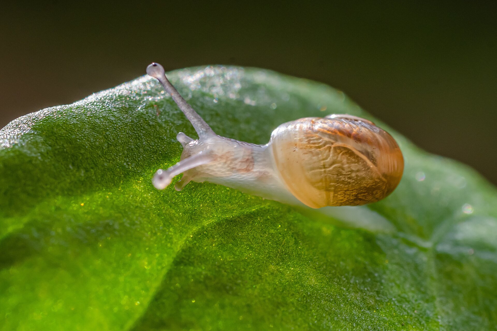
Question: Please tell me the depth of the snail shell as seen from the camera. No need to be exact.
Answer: The snail shell sits about 3 cm away.

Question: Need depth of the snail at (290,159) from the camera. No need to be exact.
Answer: Looks like 3 cm.

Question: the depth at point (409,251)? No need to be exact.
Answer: Roughly 3 cm from the viewpoint.

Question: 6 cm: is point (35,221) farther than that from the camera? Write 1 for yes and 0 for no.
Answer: 0

